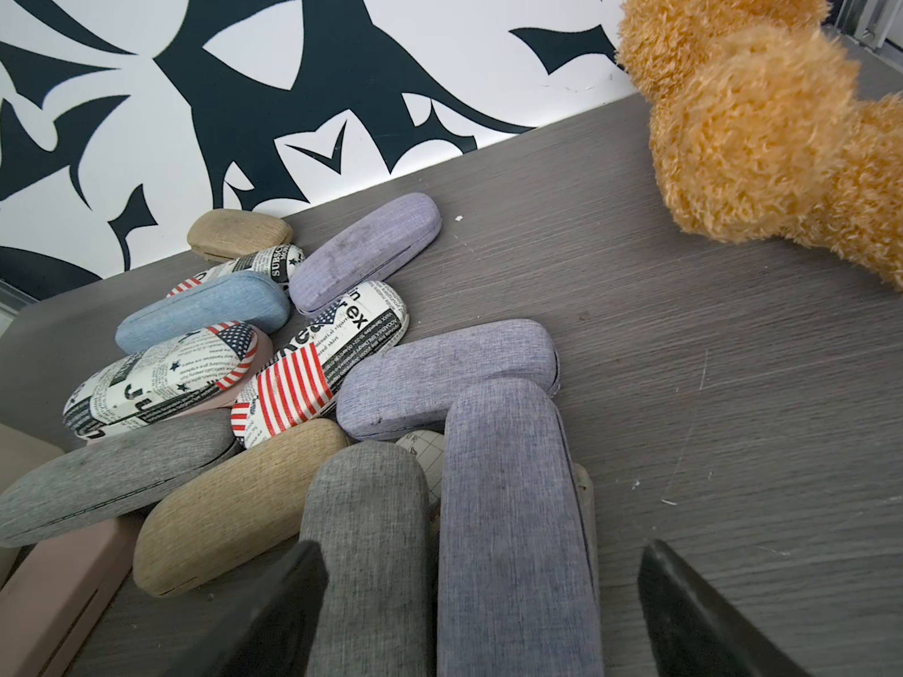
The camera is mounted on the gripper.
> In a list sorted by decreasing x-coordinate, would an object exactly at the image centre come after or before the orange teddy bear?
after
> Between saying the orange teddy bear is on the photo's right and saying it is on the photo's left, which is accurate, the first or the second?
the first
